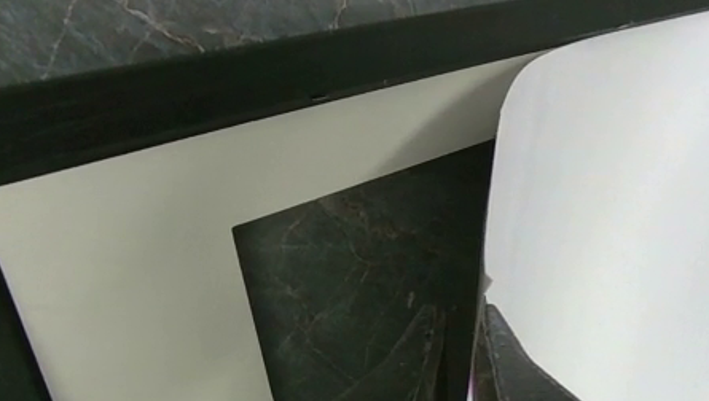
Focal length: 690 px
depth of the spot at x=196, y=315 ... 7.2 inches
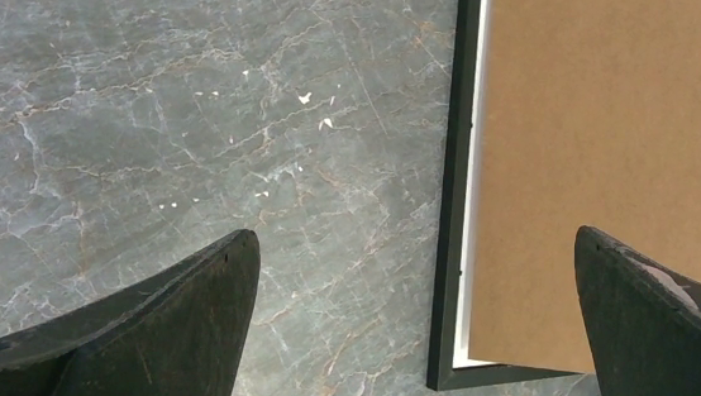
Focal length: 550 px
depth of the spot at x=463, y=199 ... 18.7 inches
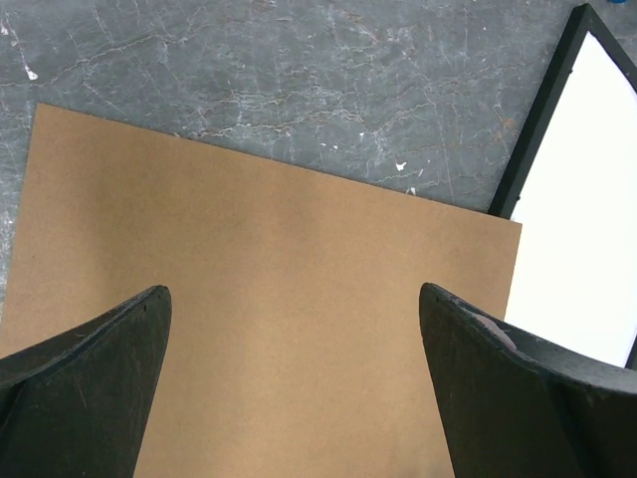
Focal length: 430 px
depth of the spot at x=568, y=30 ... 17.5 inches
